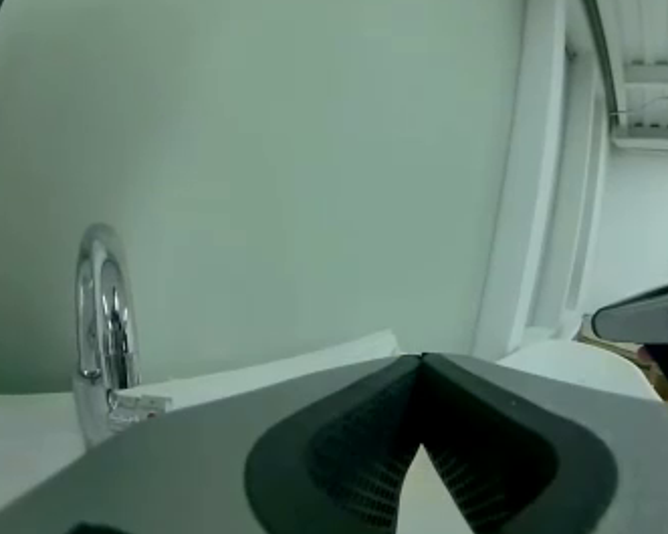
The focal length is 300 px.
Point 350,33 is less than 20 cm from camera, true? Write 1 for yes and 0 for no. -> 0
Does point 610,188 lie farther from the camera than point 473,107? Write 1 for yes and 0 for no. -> 1
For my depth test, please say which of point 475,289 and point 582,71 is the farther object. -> point 582,71
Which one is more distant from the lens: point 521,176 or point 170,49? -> point 521,176
